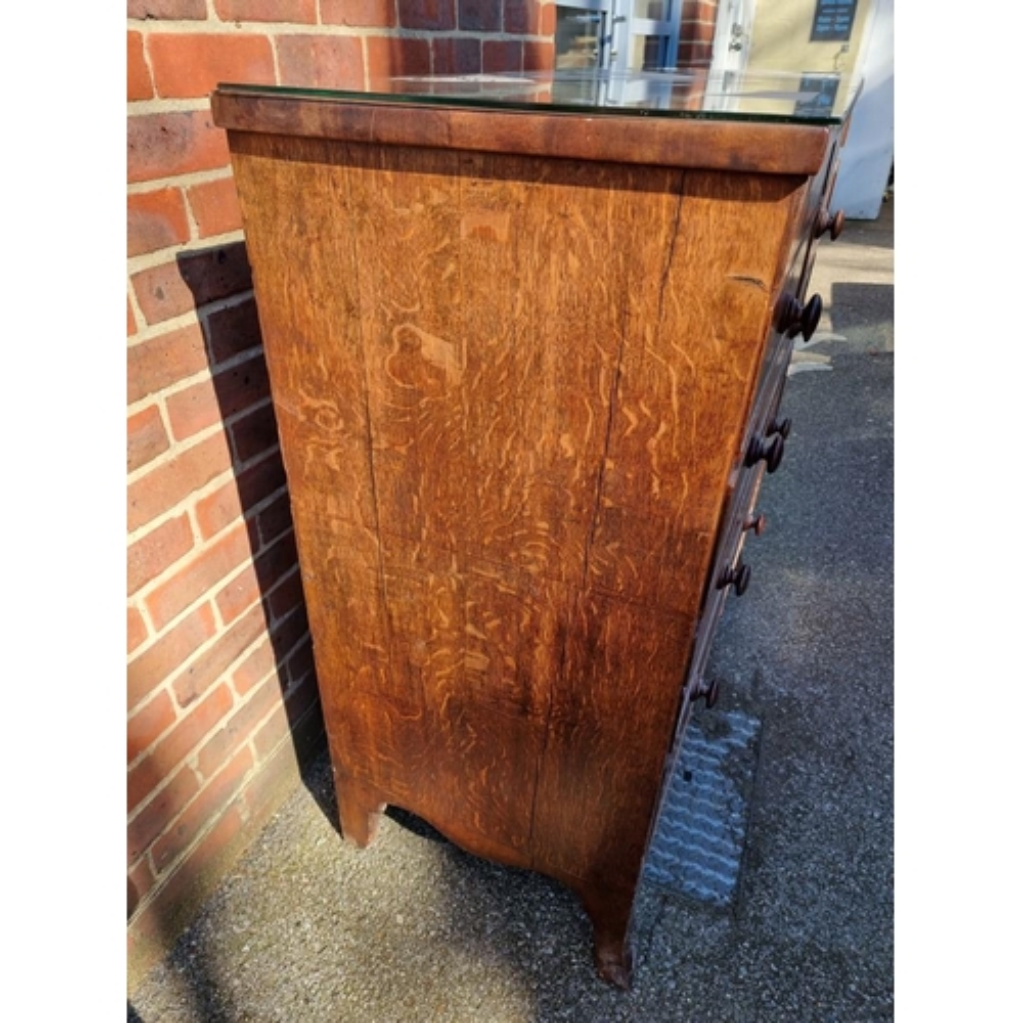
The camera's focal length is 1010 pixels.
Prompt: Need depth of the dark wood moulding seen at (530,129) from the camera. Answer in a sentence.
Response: Relative to the camera, the dark wood moulding seen at (530,129) sits at a depth of 0.800 meters.

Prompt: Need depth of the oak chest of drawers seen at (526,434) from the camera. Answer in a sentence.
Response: Relative to the camera, the oak chest of drawers seen at (526,434) sits at a depth of 0.942 meters.

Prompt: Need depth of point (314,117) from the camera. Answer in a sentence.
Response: Relative to the camera, point (314,117) sits at a depth of 0.860 meters.

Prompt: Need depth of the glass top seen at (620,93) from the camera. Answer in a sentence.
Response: Relative to the camera, the glass top seen at (620,93) sits at a depth of 1.012 meters.

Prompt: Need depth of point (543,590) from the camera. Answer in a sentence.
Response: Relative to the camera, point (543,590) sits at a depth of 1.030 meters.

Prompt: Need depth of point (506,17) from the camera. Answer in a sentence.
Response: Relative to the camera, point (506,17) sits at a depth of 1.463 meters.

